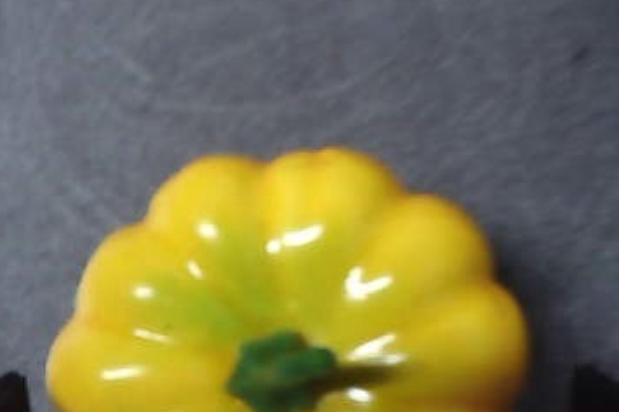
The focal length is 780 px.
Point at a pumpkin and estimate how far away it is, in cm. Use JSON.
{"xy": [286, 376], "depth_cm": 10.8}
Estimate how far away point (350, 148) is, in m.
0.17
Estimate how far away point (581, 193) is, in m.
0.17
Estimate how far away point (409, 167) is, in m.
0.17
